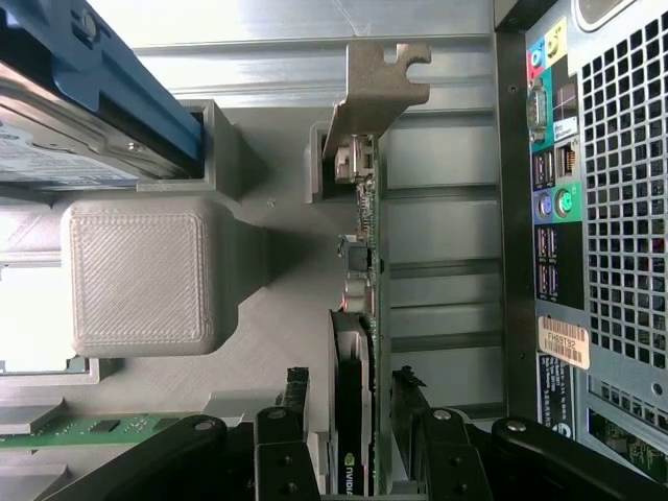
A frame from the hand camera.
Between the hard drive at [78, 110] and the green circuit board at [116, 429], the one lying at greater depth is the green circuit board.
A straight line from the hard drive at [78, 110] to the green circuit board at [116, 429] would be 16.3 cm long.
